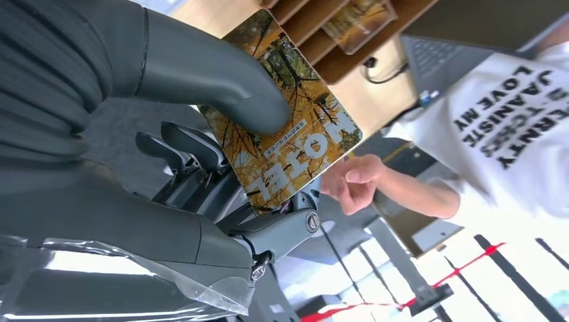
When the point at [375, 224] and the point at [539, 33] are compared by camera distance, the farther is the point at [375, 224].
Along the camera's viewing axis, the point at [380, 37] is 301 mm out.
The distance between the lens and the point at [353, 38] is 288 mm.
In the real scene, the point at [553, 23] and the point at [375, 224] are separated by 3325 mm, point to point.
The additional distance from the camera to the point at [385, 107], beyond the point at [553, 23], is 363 mm.
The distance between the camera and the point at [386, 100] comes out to 604 mm.
